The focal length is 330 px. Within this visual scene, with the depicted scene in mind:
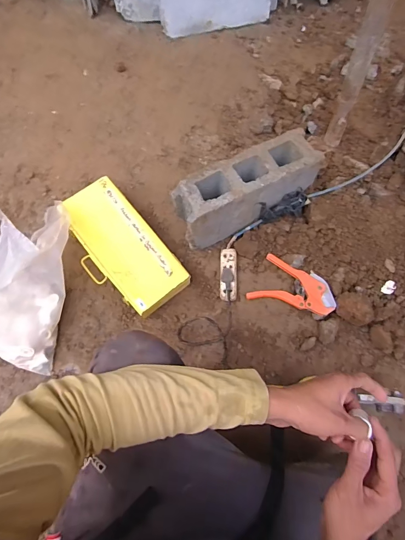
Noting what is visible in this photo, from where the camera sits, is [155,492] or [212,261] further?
[212,261]

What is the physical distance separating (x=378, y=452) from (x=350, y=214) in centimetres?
63.2

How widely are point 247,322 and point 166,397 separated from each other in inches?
20.81

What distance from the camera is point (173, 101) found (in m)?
1.134

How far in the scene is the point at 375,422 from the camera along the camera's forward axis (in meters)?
0.372

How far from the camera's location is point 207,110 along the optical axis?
3.604ft

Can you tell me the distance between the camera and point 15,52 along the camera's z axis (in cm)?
124.9

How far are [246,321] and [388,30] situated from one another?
50.46 inches

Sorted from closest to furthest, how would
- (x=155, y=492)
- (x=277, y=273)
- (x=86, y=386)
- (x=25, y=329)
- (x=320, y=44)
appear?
(x=86, y=386)
(x=155, y=492)
(x=25, y=329)
(x=277, y=273)
(x=320, y=44)

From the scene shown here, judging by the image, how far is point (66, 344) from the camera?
90.0 centimetres

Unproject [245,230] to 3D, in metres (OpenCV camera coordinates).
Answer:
(0.126, -0.109, 0.936)

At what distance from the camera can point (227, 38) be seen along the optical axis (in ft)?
4.066

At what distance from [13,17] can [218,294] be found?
4.306 ft

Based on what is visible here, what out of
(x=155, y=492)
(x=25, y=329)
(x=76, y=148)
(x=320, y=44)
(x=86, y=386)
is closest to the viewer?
(x=86, y=386)

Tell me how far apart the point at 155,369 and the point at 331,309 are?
0.589 metres

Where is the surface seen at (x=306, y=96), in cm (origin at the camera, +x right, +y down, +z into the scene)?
(35.5, -58.4, 111.4)

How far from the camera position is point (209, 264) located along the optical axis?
94.7 centimetres

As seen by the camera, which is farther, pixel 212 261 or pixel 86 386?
pixel 212 261

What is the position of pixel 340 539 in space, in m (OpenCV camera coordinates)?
(0.153, 0.299, 0.353)

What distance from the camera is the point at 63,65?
120.3 centimetres

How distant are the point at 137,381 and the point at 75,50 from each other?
130.0cm

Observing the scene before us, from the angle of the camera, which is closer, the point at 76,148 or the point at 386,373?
the point at 386,373

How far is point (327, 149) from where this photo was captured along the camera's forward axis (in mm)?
962
